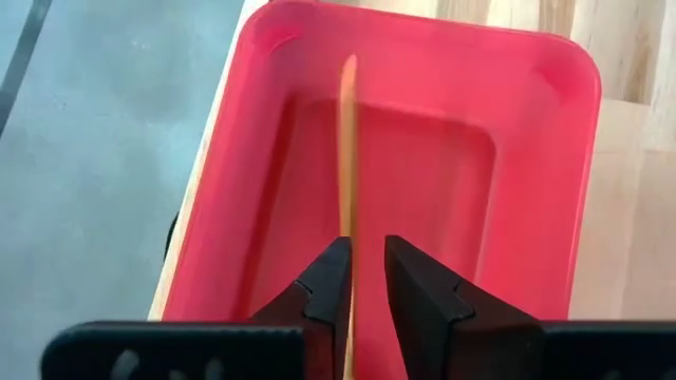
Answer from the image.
how far from the gold spoon at 346,158 are the gripper tips right now
Answer in millimeters. Format: JSON

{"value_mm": 70}

How far do the arm's fingertips sit from the pink bin at 507,158, in millimeters? Format: JSON

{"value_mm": 90}

